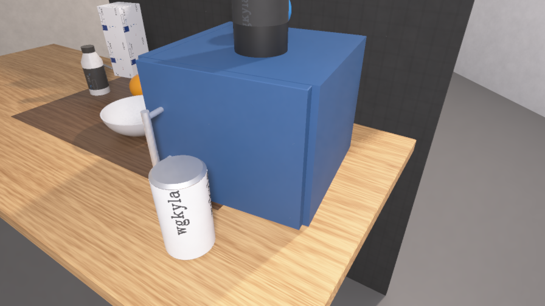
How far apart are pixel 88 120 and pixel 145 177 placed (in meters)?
0.284

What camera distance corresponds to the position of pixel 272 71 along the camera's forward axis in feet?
1.338

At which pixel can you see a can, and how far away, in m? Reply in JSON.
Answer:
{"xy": [183, 206], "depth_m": 0.380}

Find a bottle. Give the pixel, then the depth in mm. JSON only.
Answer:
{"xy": [94, 71], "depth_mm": 840}

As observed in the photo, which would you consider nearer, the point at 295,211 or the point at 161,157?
the point at 295,211

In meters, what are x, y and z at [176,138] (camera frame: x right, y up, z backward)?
(-0.138, 0.021, -0.485)

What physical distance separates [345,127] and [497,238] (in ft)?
4.793

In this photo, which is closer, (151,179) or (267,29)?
(151,179)

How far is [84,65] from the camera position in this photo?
831 mm

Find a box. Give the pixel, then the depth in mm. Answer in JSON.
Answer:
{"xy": [123, 36], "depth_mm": 908}

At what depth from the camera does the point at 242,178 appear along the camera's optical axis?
46.8 centimetres

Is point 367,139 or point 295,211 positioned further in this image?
point 367,139

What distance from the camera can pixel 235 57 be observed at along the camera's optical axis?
45.2cm

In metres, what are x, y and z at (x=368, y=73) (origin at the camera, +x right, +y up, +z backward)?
(0.275, 0.228, -0.966)

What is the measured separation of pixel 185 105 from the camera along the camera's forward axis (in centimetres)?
44.6

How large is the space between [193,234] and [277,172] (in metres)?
0.128

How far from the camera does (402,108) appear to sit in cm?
96.0

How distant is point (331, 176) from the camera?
1.824 feet

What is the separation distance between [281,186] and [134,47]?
724 millimetres

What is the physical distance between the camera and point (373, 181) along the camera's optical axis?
0.571 metres
